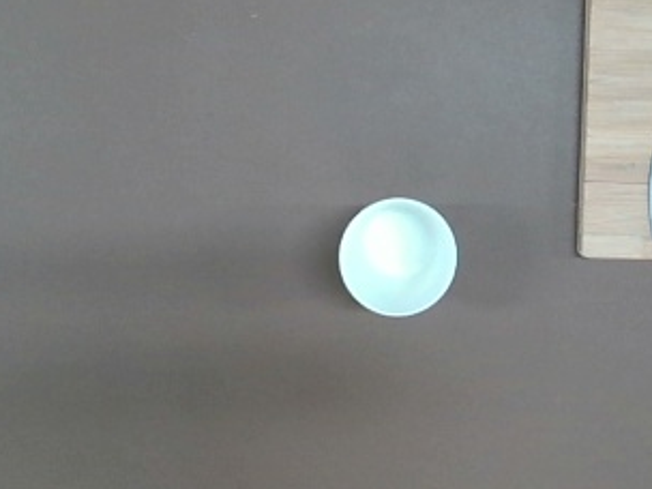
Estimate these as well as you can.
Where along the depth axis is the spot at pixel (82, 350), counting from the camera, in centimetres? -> It's 64.6 cm away.
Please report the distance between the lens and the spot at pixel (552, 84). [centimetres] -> 59.0 cm.
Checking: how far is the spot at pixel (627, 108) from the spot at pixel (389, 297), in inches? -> About 8.5 in, straight-line.
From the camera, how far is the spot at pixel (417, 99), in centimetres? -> Roughly 60.1 cm from the viewpoint.
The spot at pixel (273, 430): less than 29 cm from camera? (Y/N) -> N
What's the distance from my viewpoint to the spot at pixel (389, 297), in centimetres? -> I'd estimate 55.7 cm.
